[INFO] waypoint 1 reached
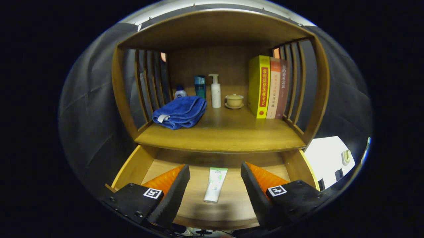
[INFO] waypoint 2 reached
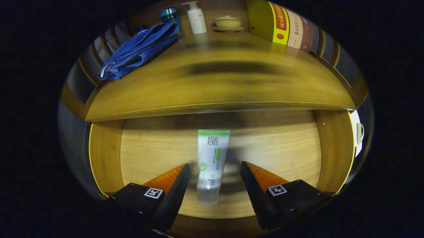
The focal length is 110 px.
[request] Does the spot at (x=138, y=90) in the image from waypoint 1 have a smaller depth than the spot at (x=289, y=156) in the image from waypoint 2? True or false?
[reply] False
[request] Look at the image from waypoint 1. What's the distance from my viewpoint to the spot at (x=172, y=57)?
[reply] About 47.4 cm
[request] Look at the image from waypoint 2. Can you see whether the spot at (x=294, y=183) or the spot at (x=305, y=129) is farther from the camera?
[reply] The spot at (x=305, y=129)
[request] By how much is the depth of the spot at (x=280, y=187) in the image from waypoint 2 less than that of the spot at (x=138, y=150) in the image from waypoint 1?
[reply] 23.3 cm
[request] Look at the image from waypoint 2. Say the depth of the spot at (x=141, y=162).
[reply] About 14.1 cm
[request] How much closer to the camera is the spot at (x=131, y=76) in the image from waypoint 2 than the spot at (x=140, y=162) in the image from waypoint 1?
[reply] 16.4 cm
